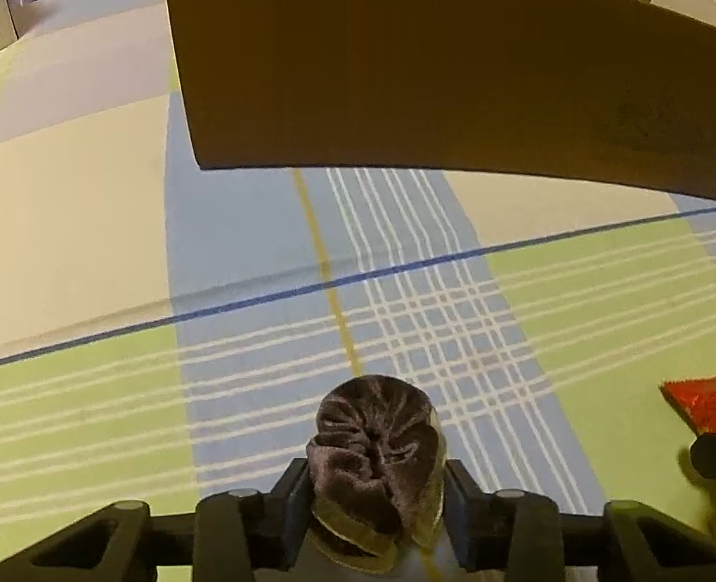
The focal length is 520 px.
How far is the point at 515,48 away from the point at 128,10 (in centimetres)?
37.4

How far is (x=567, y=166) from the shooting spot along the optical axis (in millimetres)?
283

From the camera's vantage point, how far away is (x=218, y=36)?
0.210 meters

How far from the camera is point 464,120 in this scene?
257 mm

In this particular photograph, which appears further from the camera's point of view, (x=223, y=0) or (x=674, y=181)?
(x=674, y=181)

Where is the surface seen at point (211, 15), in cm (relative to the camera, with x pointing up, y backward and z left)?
(12.1, -20.0, 6.4)

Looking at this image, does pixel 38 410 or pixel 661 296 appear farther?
pixel 661 296

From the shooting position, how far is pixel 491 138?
26.7cm

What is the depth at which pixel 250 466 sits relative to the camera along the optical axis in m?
0.183

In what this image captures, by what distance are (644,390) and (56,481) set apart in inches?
9.98

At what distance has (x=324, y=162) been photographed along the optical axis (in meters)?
0.279

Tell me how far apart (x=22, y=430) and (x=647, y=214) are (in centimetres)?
34.8

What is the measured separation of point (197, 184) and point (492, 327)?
169 mm

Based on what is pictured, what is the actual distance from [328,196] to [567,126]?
13.3cm

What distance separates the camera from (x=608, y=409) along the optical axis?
0.204 meters

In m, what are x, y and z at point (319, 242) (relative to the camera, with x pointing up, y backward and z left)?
(0.023, -0.251, 0.018)

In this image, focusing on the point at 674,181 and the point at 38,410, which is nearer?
the point at 38,410

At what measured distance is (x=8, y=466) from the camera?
0.562 feet

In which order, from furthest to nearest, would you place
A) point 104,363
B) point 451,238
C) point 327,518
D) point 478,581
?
1. point 451,238
2. point 104,363
3. point 478,581
4. point 327,518

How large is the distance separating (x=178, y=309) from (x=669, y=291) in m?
0.248

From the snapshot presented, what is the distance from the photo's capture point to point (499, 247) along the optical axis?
25.7 cm

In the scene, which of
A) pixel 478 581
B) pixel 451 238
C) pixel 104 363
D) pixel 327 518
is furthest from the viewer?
pixel 451 238

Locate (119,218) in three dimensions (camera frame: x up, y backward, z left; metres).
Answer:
(0.040, -0.254, 0.125)
